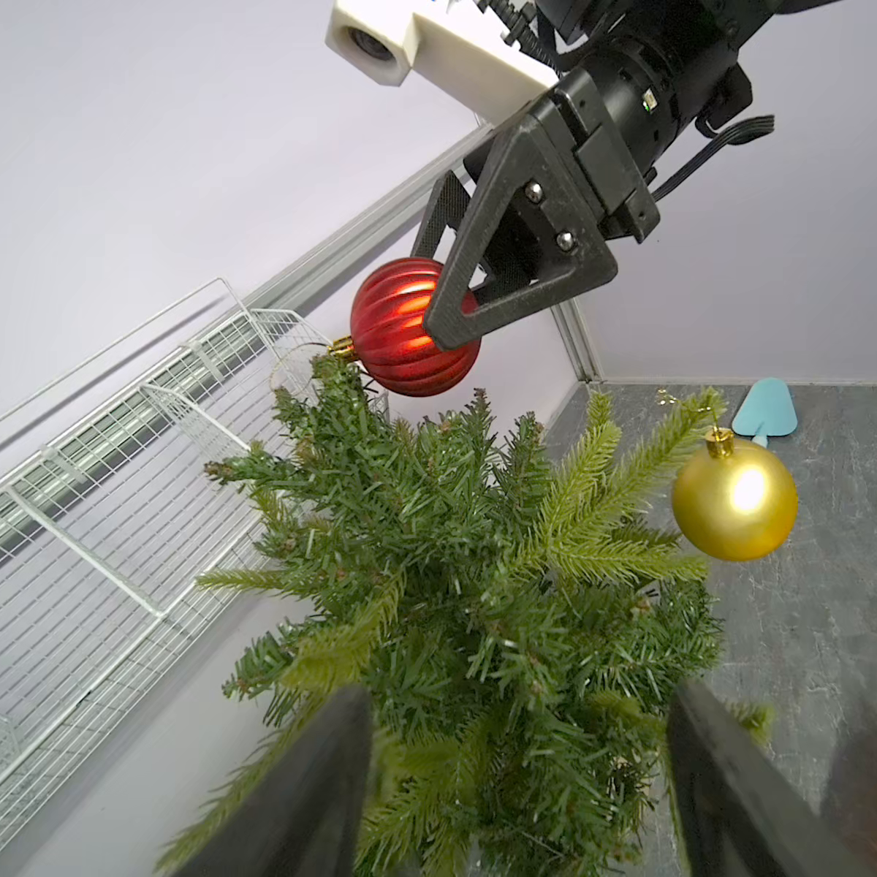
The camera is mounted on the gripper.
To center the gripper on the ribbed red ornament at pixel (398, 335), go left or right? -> Left.
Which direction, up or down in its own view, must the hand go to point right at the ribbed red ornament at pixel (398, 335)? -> Up.
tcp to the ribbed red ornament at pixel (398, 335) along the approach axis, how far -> ~12.4 centimetres.
